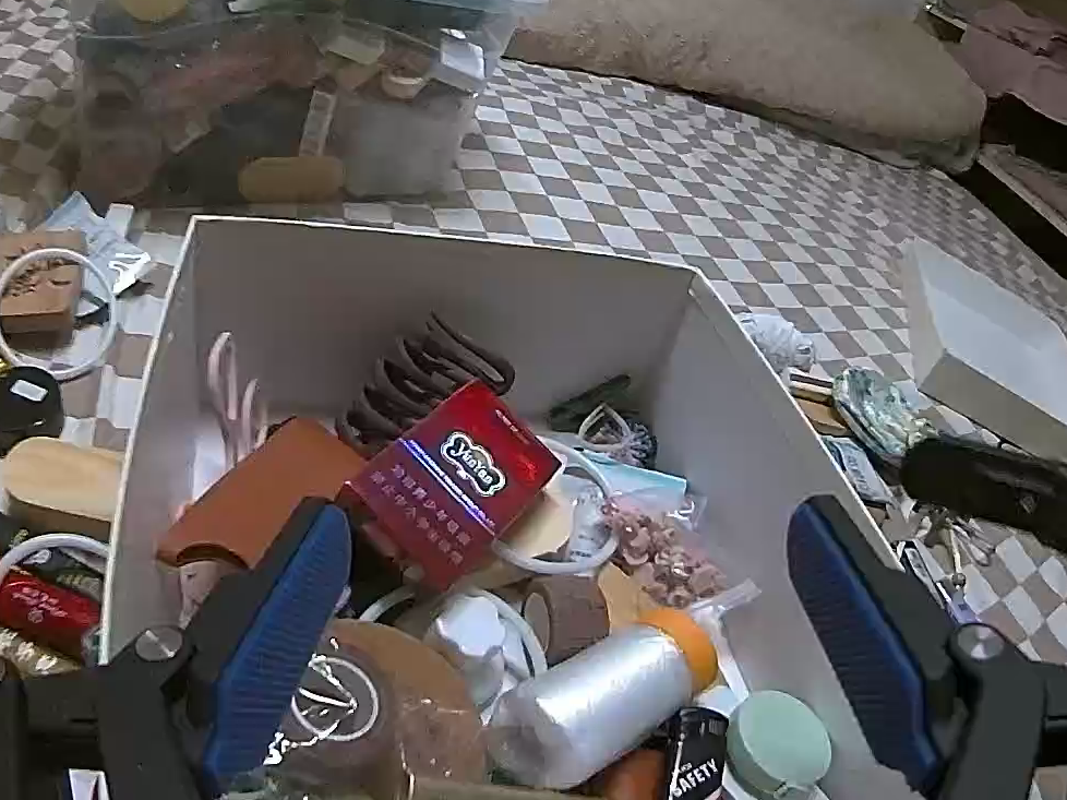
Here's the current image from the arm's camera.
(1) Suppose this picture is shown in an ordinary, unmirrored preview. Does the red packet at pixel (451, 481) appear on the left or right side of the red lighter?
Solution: right
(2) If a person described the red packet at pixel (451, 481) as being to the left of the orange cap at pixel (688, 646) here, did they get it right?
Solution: yes
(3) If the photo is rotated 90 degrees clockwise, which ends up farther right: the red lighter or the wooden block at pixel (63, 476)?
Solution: the wooden block
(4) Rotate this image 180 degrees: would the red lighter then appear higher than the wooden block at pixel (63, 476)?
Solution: yes
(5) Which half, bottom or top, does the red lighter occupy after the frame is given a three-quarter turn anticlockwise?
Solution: top
